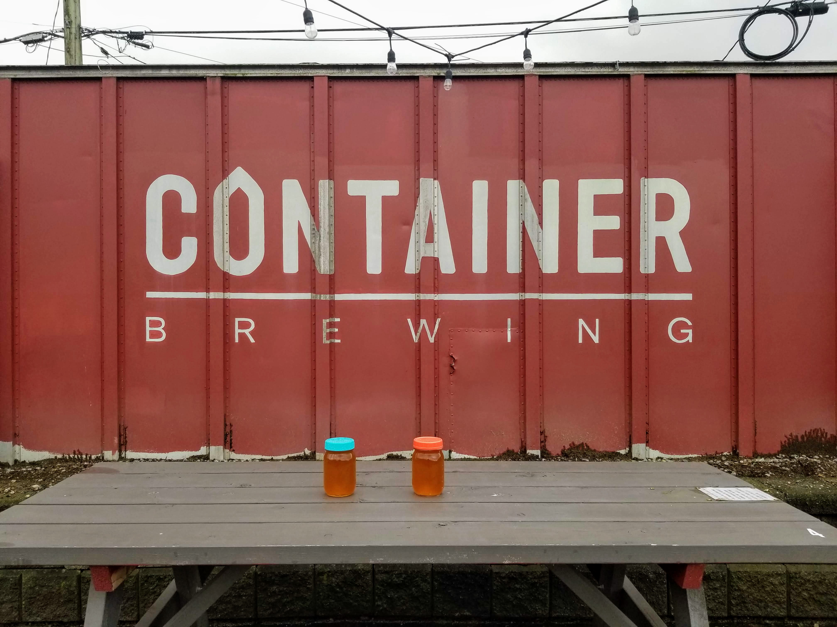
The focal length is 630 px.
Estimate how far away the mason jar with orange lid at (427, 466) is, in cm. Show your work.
Edges: (428, 436), (428, 496)
Actual span ≈ 15.9 cm
Apparent span = 496 - 436 = 60 px
Depth = focal length · actual span / apparent span = 630 · 15.9 / 60 = 166.9 cm
